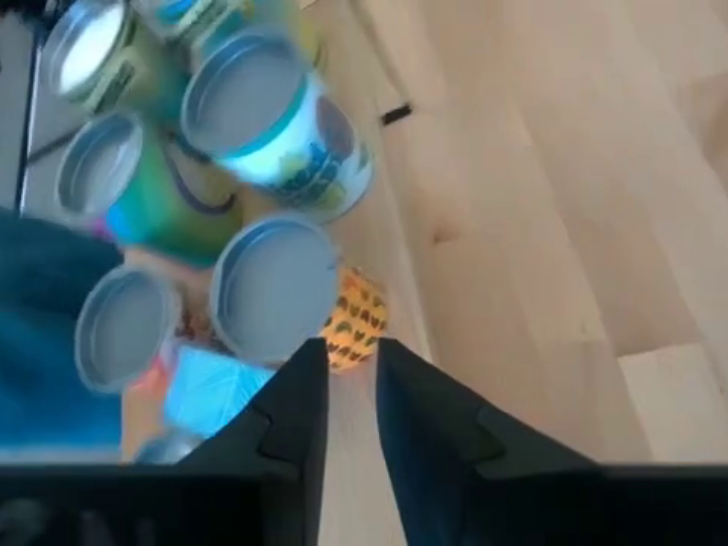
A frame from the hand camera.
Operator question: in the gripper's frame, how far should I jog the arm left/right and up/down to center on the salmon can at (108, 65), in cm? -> 11.9 cm left / 6.7 cm up.
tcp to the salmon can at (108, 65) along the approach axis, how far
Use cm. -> About 18.3 cm.
